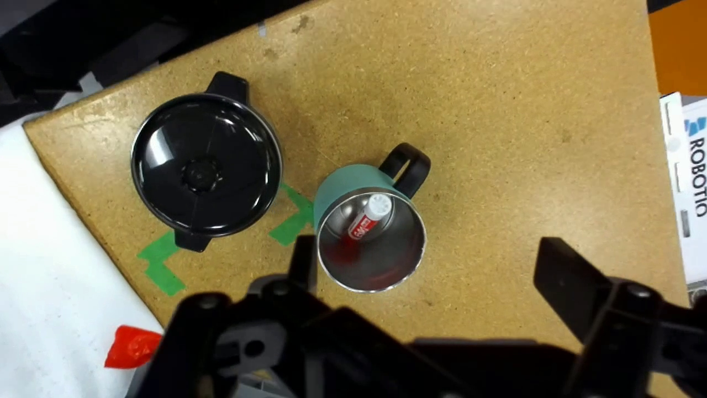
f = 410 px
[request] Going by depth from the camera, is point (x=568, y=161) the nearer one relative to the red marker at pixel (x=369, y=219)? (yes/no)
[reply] No.
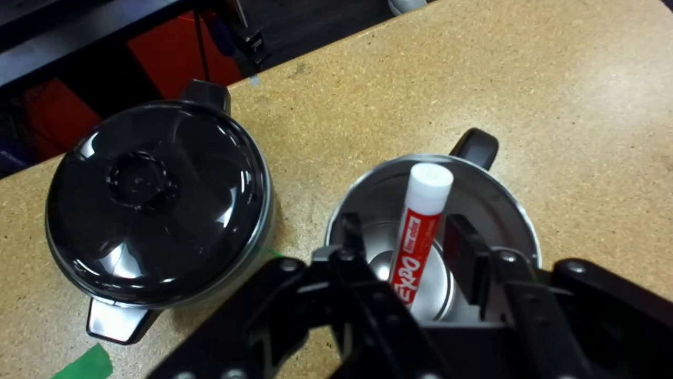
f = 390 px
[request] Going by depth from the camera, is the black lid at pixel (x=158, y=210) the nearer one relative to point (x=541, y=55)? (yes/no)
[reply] Yes.
